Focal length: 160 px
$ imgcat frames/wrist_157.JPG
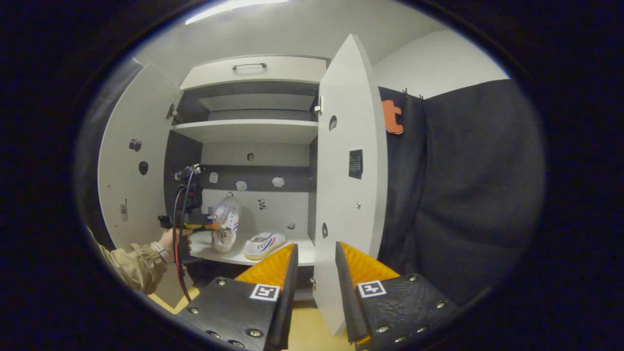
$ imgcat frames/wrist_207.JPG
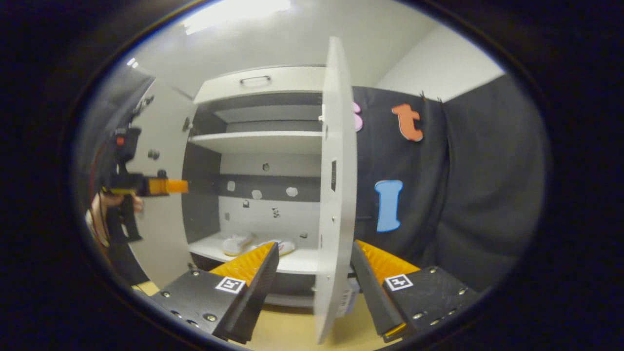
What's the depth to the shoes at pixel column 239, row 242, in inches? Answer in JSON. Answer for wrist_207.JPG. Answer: {"value_in": 19.7}
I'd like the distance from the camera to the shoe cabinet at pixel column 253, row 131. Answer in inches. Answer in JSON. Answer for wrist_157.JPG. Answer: {"value_in": 18.9}
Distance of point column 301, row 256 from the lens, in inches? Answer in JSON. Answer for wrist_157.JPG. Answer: {"value_in": 16.8}
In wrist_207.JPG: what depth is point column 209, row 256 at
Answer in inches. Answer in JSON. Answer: {"value_in": 15.0}
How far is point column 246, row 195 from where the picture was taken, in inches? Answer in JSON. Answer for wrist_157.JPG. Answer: {"value_in": 24.8}
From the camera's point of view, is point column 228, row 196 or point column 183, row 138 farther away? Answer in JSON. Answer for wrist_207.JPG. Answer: {"value": "point column 228, row 196"}
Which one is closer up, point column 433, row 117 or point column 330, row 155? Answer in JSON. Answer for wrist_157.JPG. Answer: {"value": "point column 330, row 155"}
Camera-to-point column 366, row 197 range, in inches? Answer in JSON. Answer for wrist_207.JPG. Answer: {"value_in": 27.2}
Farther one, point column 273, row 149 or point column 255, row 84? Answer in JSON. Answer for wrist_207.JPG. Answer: {"value": "point column 273, row 149"}
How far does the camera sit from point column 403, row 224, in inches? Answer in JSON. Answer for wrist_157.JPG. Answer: {"value_in": 32.9}
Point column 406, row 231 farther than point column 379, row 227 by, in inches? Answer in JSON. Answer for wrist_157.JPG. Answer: {"value_in": 27.0}
